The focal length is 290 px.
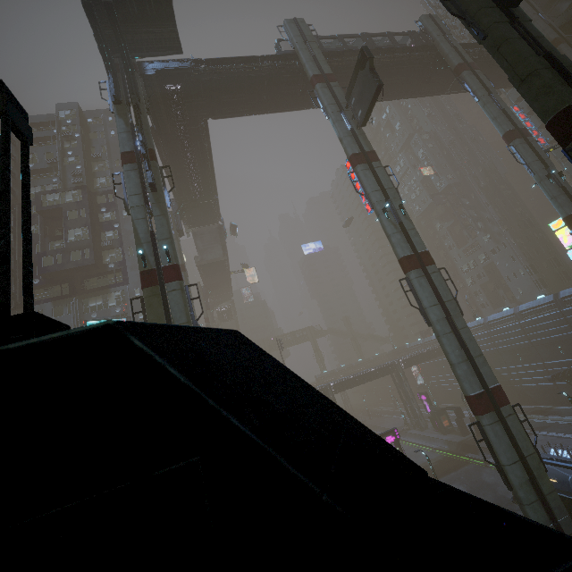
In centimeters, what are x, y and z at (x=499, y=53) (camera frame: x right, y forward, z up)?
(798, 1071, 872)

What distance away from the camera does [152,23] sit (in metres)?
21.2

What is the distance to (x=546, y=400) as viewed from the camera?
4091 centimetres

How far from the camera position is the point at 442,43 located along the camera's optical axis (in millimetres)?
29188

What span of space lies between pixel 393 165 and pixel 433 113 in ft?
50.8

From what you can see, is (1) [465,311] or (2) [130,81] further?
(1) [465,311]

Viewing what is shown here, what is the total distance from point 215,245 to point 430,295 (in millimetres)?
39151

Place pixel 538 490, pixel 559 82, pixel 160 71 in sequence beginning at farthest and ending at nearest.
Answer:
pixel 160 71 > pixel 538 490 > pixel 559 82

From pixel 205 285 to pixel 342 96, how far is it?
45.0 meters

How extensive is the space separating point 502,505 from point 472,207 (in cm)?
5327

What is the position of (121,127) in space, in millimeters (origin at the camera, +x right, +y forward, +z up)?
(-11459, 19875, 11024)

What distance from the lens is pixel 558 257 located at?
2176 inches

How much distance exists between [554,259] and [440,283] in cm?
5579

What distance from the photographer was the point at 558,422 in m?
34.5

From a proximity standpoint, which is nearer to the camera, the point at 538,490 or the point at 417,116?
the point at 538,490

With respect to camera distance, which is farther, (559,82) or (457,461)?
(457,461)

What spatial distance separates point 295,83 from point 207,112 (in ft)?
30.7

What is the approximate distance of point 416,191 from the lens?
70062 mm

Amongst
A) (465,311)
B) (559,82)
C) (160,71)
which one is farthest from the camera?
(465,311)

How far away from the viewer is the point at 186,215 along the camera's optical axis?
42562 millimetres

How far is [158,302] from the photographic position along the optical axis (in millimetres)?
15727

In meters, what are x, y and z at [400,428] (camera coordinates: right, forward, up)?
(21.90, 54.53, -27.18)

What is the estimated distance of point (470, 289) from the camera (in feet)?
215
